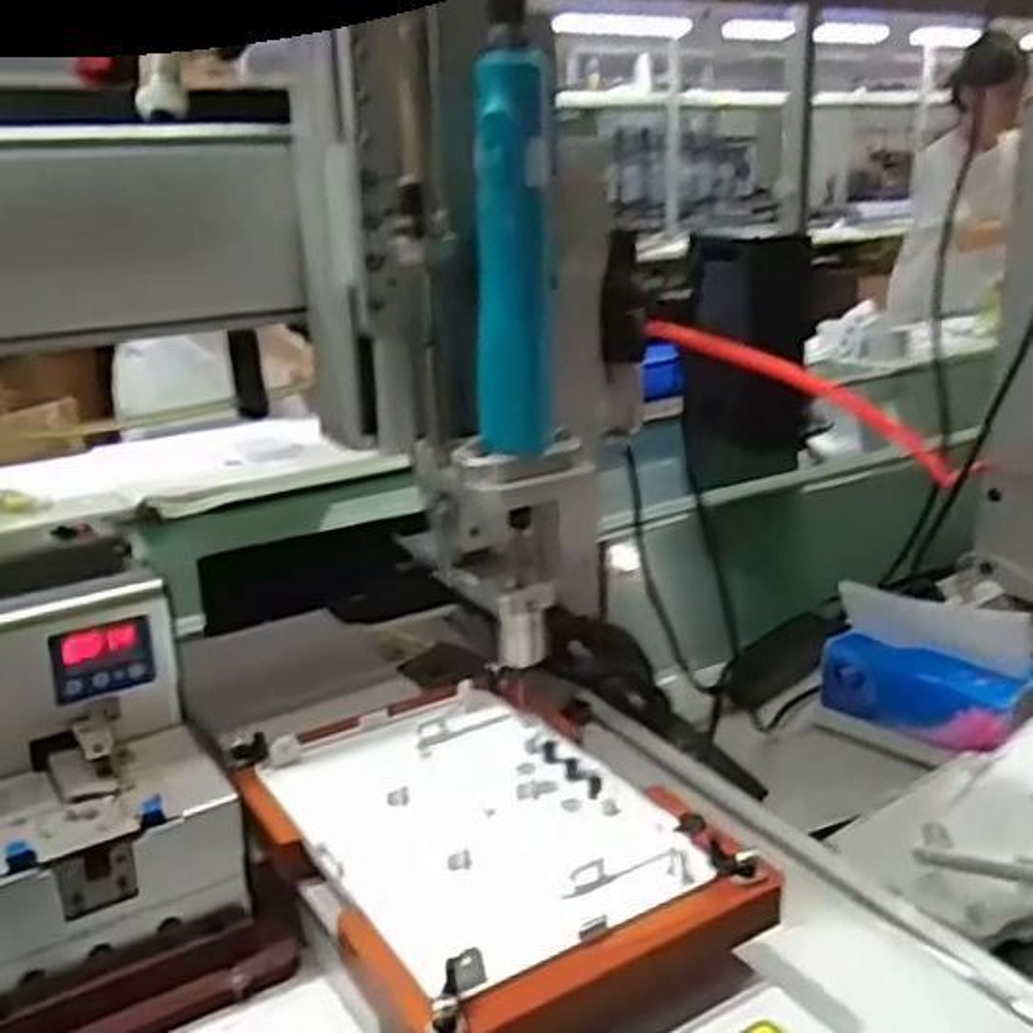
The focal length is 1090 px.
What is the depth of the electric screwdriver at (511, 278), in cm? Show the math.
Edges: (511, 47), (511, 456)
True span across the view ≈ 17.8 cm
Span in the image = 456 - 47 = 409 px
Depth = focal length × true span / span in the image = 1090 × 17.8 / 409 = 47.4 cm
